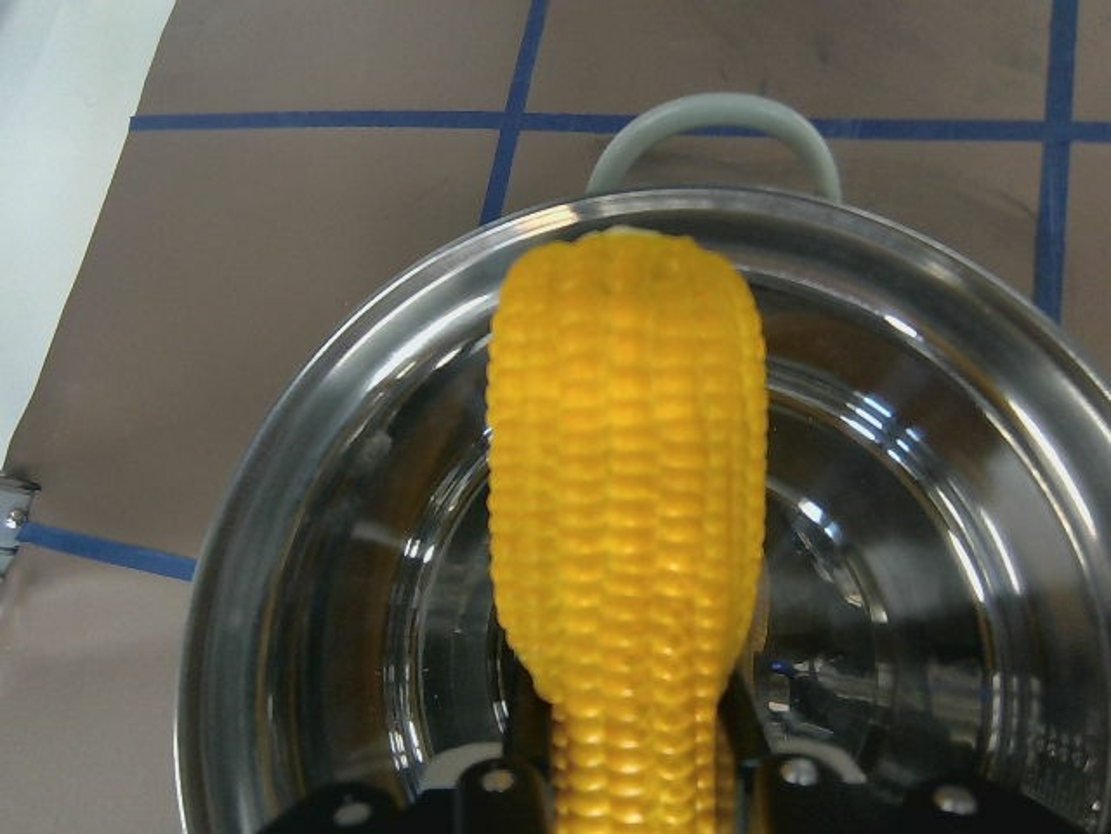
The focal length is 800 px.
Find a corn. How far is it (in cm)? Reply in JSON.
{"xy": [627, 395], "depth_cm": 13.7}
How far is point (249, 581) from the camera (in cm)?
22.3
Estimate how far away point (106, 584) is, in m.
0.38
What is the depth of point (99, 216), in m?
0.45
